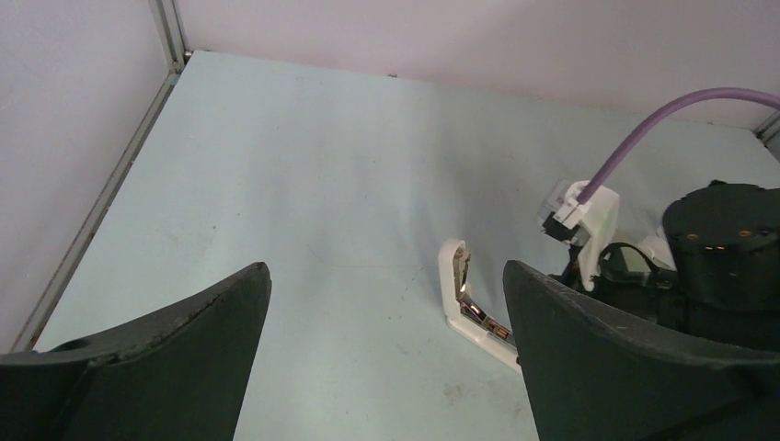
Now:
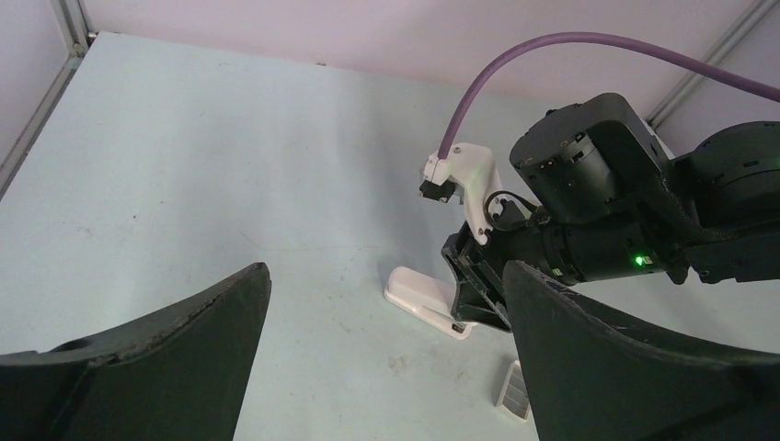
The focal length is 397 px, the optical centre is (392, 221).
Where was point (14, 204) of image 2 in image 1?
[118, 211]
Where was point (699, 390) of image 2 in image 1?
on the gripper
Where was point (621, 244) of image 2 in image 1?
moved
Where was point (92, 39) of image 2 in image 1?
[188, 58]
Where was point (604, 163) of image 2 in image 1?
moved
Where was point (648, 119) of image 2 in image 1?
[758, 132]
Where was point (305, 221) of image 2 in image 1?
[369, 238]
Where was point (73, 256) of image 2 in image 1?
[161, 262]
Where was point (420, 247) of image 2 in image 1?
[484, 270]
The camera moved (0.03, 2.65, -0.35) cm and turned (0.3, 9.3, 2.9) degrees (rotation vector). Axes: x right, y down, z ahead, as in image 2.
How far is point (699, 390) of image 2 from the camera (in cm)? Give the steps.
In image 1: it moves with the camera, so can't triangulate
Depth by eye ~ 5.5 cm
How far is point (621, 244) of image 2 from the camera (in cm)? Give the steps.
In image 1: it moved, so can't triangulate
Depth by eye ~ 24.6 cm
